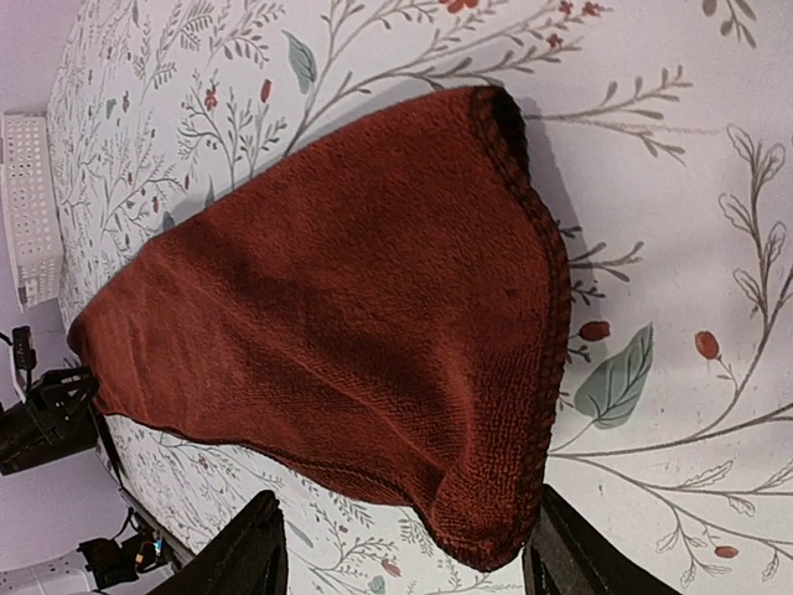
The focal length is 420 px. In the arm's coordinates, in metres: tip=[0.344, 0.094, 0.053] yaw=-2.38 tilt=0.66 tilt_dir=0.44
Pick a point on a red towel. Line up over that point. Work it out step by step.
Red towel: at (356, 321)
Where the gripper would land: (488, 427)
Gap right in the picture ≈ -0.045 m
Gap up in the picture ≈ 0.031 m
Picture right, in the arm's axes = (cos(yaw), sin(yaw)) = (cos(-2.38), sin(-2.38)) = (-0.724, -0.690)
Picture up, in the arm's axes = (-sin(yaw), cos(yaw)) = (0.690, -0.724)
Move = gap right * picture right + gap up * picture up = -0.045 * (-0.724, -0.690) + 0.031 * (0.690, -0.724) = (0.054, 0.009) m
Goal = tip + move = (0.344, 0.094) + (0.054, 0.009) = (0.398, 0.103) m
Length of the move = sqrt(0.054^2 + 0.009^2) = 0.055 m
Lined up before the move (within 0.02 m)? 0.055 >= 0.02, so no
